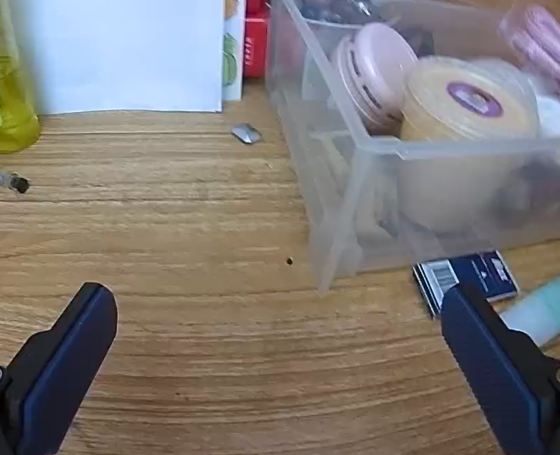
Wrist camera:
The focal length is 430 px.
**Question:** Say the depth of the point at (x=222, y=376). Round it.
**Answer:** 15 cm

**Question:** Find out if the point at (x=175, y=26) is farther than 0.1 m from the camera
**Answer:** yep

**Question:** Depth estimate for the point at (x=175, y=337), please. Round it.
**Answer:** 16 cm

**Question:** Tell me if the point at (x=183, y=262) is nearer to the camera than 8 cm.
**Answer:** nope

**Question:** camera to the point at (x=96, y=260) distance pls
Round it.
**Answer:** 18 cm

